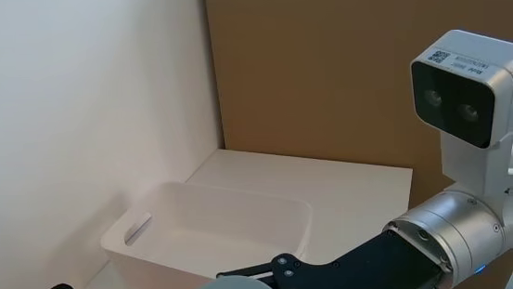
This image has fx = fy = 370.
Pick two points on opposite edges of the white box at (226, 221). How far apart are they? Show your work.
True size ≈ 29.2 cm
Endpoints: (115, 265), (287, 198)
Apparent size = √((287 − 115)² + (265 − 198)²) = 185 px
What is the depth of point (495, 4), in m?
0.605
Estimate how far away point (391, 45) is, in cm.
70.3
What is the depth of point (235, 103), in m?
0.927
